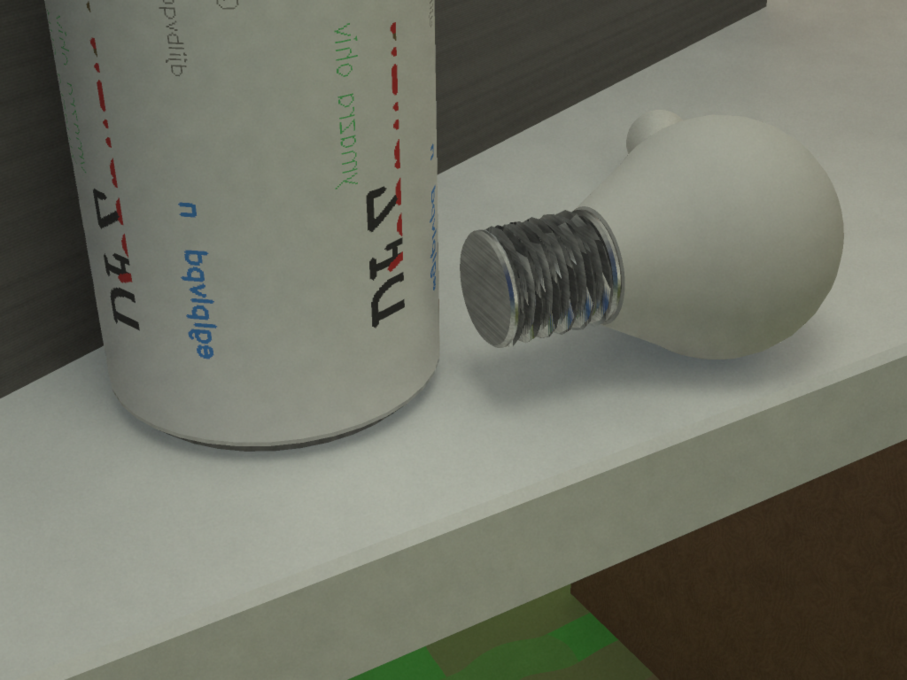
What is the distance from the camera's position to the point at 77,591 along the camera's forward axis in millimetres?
212

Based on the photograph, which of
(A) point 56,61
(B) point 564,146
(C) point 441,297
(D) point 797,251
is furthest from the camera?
(B) point 564,146

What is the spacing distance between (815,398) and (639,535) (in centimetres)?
5.2

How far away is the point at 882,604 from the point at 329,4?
81.9 centimetres

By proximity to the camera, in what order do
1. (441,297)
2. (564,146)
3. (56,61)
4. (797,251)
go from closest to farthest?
(56,61) < (797,251) < (441,297) < (564,146)

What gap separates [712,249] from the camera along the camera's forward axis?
0.247 metres

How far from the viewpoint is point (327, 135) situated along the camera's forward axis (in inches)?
8.51

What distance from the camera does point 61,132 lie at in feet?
0.855

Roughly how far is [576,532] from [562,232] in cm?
6.2

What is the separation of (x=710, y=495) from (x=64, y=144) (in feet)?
0.527

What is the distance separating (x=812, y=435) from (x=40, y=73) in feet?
0.614

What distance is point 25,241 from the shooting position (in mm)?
261

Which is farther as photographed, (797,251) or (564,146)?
(564,146)

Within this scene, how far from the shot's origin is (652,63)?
482mm

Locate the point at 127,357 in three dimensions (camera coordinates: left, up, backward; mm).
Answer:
(66, -3, -245)

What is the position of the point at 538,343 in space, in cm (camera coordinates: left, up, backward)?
(-2.0, -0.1, -28.7)

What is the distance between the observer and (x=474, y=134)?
39.2 cm

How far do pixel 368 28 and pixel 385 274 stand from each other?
0.049 meters

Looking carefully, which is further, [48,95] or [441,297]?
[441,297]

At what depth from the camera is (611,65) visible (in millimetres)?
455

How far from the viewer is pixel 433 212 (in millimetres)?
250

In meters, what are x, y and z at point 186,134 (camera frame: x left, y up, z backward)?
(0.047, 0.036, -0.212)
